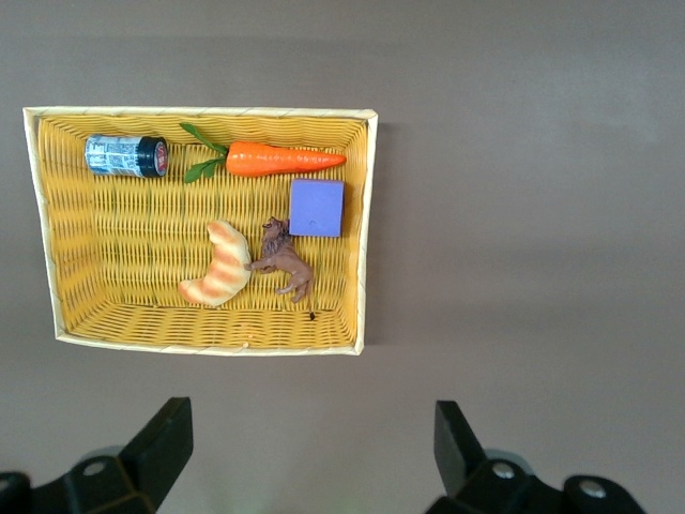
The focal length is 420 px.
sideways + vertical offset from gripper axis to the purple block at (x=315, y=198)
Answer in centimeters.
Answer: The gripper should go 2.1 cm to the left and 9.2 cm up.
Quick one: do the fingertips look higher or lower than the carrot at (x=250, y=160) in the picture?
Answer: The fingertips are lower in the picture.
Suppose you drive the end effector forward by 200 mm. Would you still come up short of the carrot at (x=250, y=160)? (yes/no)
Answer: Yes.
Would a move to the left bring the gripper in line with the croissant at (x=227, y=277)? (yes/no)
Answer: Yes.
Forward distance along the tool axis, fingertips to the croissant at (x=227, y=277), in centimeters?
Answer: 36.1 cm more.
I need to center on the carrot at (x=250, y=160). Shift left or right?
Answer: Left, judging by the image.
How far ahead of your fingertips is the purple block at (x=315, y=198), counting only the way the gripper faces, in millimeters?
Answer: The purple block at (x=315, y=198) is 328 mm ahead.
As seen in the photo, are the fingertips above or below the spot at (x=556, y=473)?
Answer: In the photo, the fingertips are above the spot at (x=556, y=473).
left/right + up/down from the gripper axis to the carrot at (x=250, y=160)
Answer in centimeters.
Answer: To center the carrot at (x=250, y=160) on the tool axis, the gripper moves 9.8 cm to the left and 13.8 cm up.
